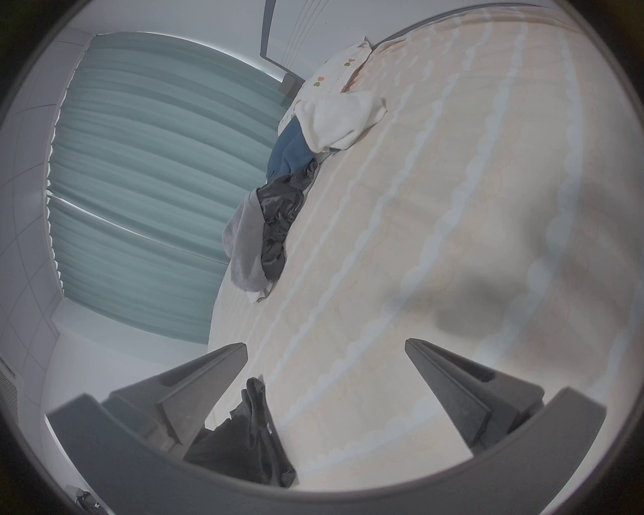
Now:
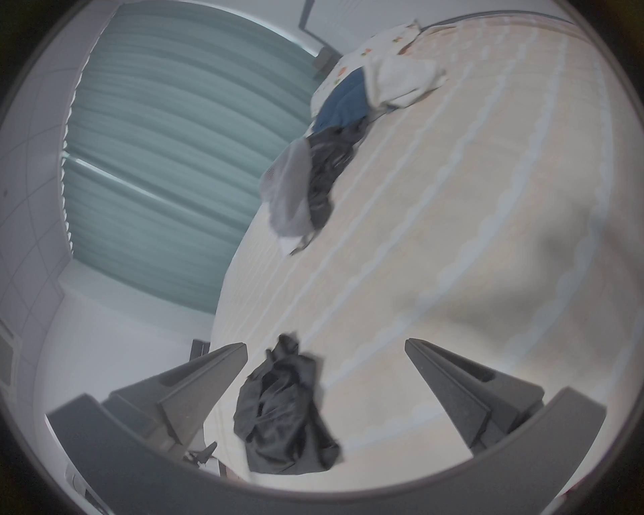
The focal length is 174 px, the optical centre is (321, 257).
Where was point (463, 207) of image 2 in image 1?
[374, 282]
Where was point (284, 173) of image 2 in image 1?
[237, 232]
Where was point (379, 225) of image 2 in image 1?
[313, 288]
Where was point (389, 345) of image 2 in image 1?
[318, 400]
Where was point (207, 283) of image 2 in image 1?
[198, 314]
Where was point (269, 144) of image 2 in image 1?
[245, 175]
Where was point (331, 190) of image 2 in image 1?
[285, 240]
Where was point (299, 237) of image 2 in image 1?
[258, 291]
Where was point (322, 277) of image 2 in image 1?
[277, 329]
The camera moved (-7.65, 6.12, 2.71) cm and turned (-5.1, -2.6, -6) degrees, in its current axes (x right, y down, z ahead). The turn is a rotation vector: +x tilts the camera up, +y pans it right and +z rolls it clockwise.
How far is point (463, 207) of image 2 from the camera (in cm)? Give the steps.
In image 1: (374, 282)
Lens distortion: too large to triangulate
Depth by eye ≈ 13.1 cm
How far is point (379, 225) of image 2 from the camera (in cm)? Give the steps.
In image 1: (313, 288)
Lens distortion: small
Without the rotation = (313, 288) rotated by (5.1, 2.6, 6) degrees = (319, 272)
Disparity in x = 319 − 379 = -60 px
Pixels from centre = 319 − 321 = -2 px
Depth = (focal length × move right − pixels from centre × move ahead) ÷ disparity = (174 × (-7.65) − (-2) × 2.71) ÷ (-60) = (-1331.1 − (-5.42)) ÷ (-60) = -1325.68 ÷ (-60) = 22.1 cm
